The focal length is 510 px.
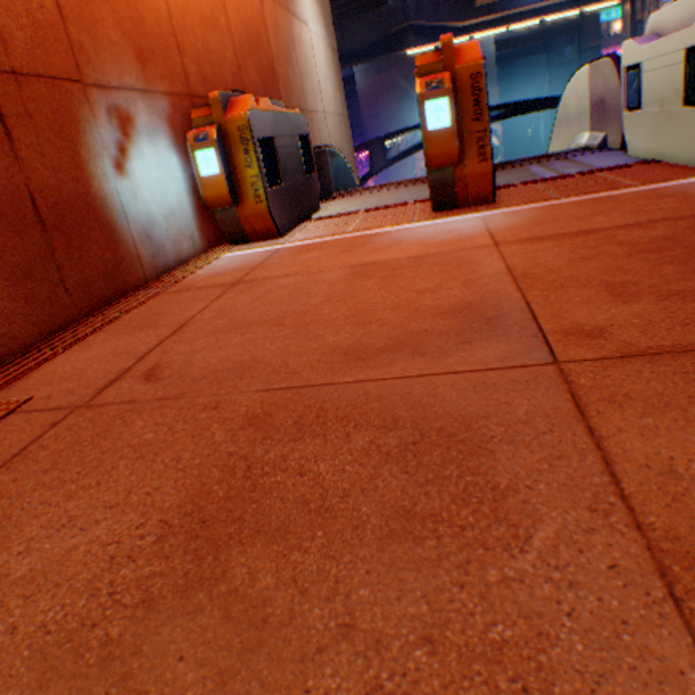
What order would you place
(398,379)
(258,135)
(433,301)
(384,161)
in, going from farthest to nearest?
(384,161)
(258,135)
(433,301)
(398,379)

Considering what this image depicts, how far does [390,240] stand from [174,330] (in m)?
1.65

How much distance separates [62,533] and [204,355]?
958 mm

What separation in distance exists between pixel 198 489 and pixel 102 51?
3340 millimetres

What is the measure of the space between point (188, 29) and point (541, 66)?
8241cm

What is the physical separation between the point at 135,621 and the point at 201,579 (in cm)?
12

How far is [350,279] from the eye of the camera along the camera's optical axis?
8.71 ft

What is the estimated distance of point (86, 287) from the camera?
9.52 feet

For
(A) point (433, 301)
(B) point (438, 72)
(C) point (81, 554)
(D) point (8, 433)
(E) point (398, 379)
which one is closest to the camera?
(C) point (81, 554)

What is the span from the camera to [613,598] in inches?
29.0

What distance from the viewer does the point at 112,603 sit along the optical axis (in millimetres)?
883

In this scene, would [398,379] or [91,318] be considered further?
[91,318]

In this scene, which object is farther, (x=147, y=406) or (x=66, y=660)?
(x=147, y=406)

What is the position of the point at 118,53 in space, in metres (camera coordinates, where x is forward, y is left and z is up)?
(3.40, 1.60, 2.05)

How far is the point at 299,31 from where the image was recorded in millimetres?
8531

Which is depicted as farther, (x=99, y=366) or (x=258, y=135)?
(x=258, y=135)

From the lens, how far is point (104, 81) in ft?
10.6

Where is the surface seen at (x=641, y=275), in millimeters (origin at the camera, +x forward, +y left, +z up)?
(1908, -1082, 269)

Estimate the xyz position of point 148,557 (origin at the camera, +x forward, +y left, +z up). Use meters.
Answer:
(0.97, 0.38, -0.40)

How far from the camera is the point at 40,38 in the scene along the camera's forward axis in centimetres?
270

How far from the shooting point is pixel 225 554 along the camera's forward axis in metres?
0.95

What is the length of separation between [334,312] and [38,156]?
6.15ft

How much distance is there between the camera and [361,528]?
0.95 m
